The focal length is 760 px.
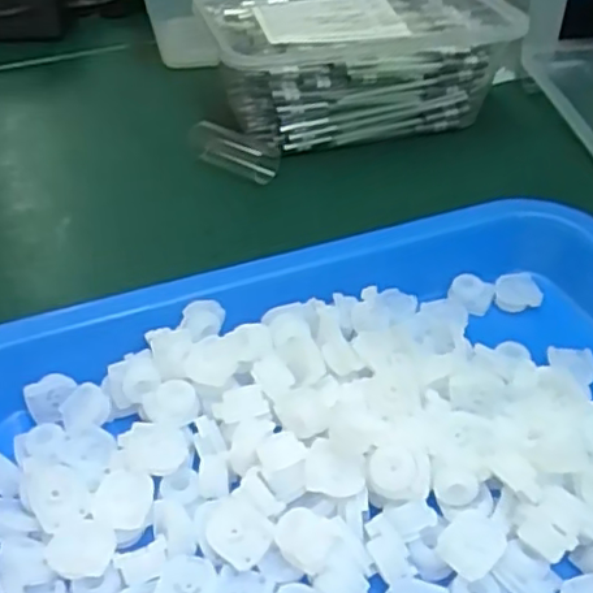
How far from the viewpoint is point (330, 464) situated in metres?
0.233

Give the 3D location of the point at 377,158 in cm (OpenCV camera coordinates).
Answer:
(4.9, -8.4, 46.5)

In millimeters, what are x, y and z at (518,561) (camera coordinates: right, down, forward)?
(65, 77, 222)

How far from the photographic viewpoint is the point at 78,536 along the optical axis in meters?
0.225

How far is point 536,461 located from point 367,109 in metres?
0.254

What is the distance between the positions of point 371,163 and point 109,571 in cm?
31.5

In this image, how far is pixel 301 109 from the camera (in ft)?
1.372

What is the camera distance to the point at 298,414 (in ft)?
0.807

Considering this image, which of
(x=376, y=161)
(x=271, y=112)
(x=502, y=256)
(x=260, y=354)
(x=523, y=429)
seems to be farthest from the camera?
(x=376, y=161)

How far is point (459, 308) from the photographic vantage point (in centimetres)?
31.8

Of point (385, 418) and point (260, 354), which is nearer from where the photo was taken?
point (385, 418)

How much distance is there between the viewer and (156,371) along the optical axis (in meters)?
0.267

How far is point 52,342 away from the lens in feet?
0.920

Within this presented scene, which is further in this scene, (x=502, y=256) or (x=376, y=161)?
(x=376, y=161)

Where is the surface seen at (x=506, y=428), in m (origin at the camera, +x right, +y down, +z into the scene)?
(0.068, 0.042, 0.245)

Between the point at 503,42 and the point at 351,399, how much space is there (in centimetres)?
27.7

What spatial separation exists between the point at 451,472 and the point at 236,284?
0.375ft

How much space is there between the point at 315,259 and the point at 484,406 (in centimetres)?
9.7

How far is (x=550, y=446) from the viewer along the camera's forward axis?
236mm

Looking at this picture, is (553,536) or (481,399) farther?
(481,399)

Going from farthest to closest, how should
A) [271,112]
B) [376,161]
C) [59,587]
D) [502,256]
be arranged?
[376,161]
[271,112]
[502,256]
[59,587]

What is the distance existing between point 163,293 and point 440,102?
232 mm

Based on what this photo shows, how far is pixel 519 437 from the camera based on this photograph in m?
0.240
